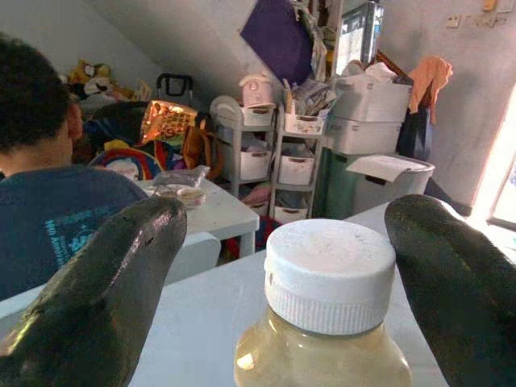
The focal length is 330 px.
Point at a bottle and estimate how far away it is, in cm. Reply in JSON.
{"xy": [321, 336], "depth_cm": 7.9}
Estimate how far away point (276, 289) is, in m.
0.084
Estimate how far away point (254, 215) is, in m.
1.046
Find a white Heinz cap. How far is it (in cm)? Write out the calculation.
Position in the image: (330, 268)
Edges: (265, 270), (391, 284)
Size in pixels = √((391 − 265)² + (284 − 270)²) = 127 px
Actual size ≈ 3.2 cm
Distance = focal length × actual size ÷ size in pixels = 330 × 3.2 ÷ 127 = 8.3 cm
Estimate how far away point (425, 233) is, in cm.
7.6
